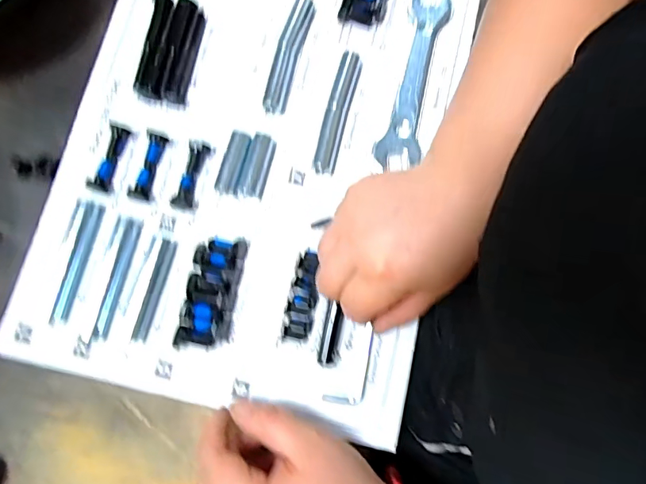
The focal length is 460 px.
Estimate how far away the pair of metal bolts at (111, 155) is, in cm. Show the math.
Edge pixels: (121, 126), (97, 189)
Real size ≈ 5.0 cm
Size in the image = √((121 − 97)² + (189 − 126)²) = 67 px
Depth = focal length × real size ÷ size in the image = 460 × 5.0 ÷ 67 = 34.3 cm
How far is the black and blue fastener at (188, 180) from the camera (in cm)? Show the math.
Edge pixels: (203, 143), (181, 209)
Real size ≈ 5.1 cm
Size in the image = √((203 − 181)² + (209 − 143)²) = 70 px
Depth = focal length × real size ÷ size in the image = 460 × 5.1 ÷ 70 = 33.5 cm
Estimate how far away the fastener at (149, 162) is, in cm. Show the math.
Edge pixels: (159, 134), (138, 198)
Real size ≈ 5.0 cm
Size in the image = √((159 − 138)² + (198 − 134)²) = 67 px
Depth = focal length × real size ÷ size in the image = 460 × 5.0 ÷ 67 = 34.3 cm
